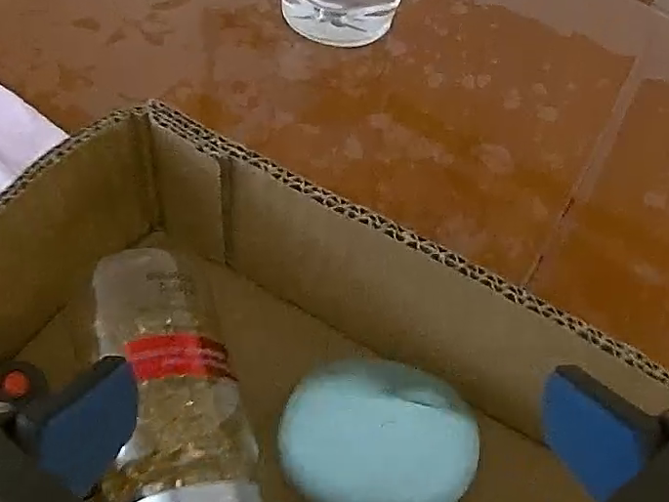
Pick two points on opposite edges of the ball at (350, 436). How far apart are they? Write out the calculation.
Physical span ~ 5.9 cm
Edge pixels: (279, 422), (477, 462)
Span in the image = sqrt((477 - 279)**2 + (462 - 422)**2) = 202 px
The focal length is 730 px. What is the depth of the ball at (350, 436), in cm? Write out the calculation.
Depth = focal length * physical span / span in the image = 730 * 5.9 / 202 = 21.3 cm
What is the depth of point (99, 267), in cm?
20.0
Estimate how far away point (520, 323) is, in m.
0.194
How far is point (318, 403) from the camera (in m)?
0.208
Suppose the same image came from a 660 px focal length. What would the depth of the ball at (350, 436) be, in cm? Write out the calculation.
Depth = focal length * physical span / span in the image = 660 * 5.9 / 202 = 19.3 cm
